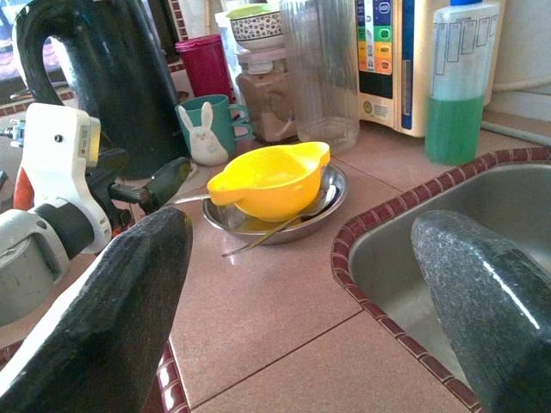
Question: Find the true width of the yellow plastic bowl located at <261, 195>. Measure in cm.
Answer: about 11.4 centimeters

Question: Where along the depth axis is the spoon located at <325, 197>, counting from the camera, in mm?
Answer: about 372 millimeters

